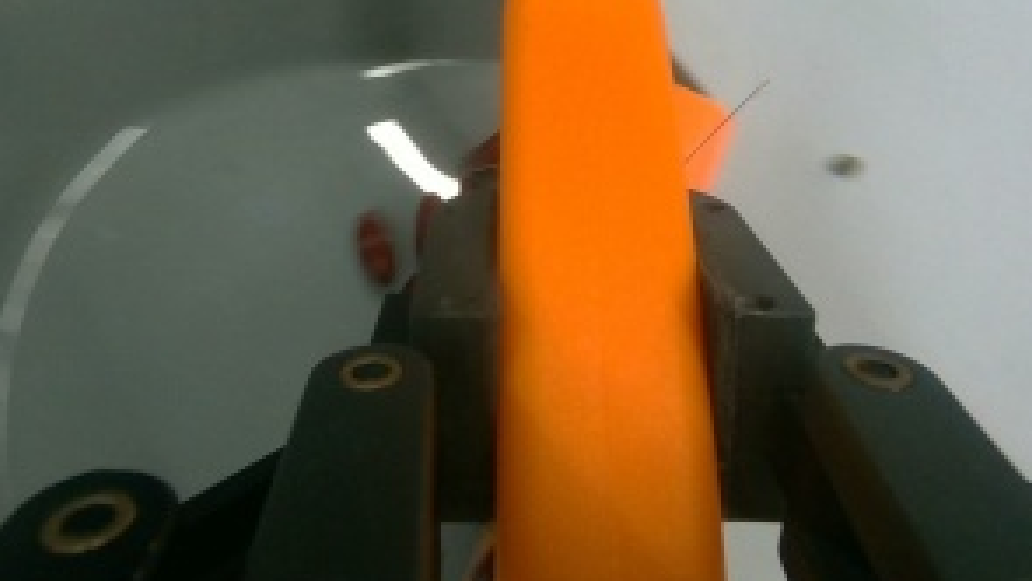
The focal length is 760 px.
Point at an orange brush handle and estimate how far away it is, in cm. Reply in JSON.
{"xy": [606, 484], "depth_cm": 7.5}
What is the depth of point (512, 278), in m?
0.09
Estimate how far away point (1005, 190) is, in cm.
17.2
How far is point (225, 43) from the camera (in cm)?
19.8
